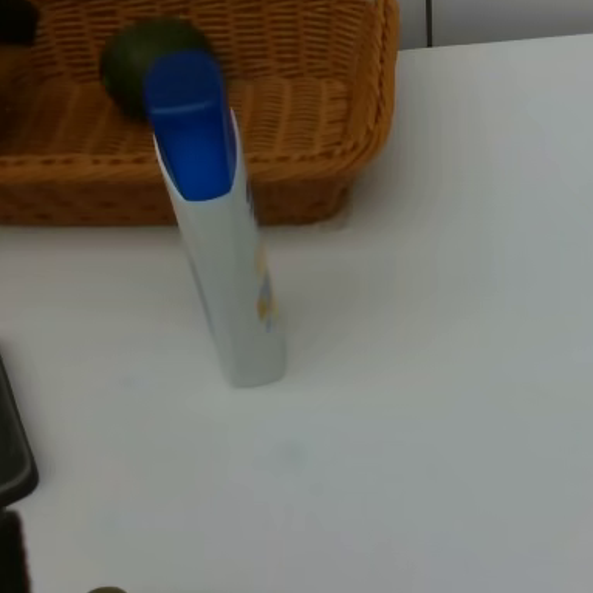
Sorting detections by x ascending, would the white bottle at pixel <195, 133> come before or after an object sitting exactly at the image centre?

before

Taking max over x of the image's centre point and the white bottle at pixel <195, 133>, which would be picked, the object or the centre?

the centre

